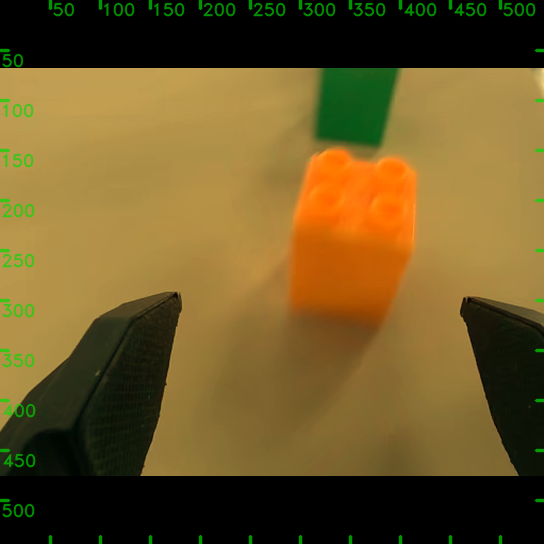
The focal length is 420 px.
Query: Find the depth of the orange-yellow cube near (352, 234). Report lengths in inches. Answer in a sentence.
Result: The distance from the camera to the orange-yellow cube near (352, 234) is 4.4 in.
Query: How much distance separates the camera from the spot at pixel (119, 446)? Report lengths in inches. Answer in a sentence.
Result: The spot at pixel (119, 446) appears at a camera distance of 2.7 in.
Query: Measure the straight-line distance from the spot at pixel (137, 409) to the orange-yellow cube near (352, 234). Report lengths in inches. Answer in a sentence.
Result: The distance from the spot at pixel (137, 409) to the orange-yellow cube near (352, 234) is 2.7 in.
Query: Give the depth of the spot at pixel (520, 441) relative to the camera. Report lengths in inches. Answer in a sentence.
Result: The spot at pixel (520, 441) is at a depth of 3.0 in.
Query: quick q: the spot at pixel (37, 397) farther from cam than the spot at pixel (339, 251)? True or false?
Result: false
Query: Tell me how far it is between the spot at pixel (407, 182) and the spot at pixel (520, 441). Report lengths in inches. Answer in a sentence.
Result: The vector from the spot at pixel (407, 182) to the spot at pixel (520, 441) has a length of 3.0 in.
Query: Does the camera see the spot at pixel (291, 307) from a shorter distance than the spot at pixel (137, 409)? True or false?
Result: false
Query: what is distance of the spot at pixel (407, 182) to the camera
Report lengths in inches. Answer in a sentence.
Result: In this image, the depth of the spot at pixel (407, 182) is roughly 4.9 in.
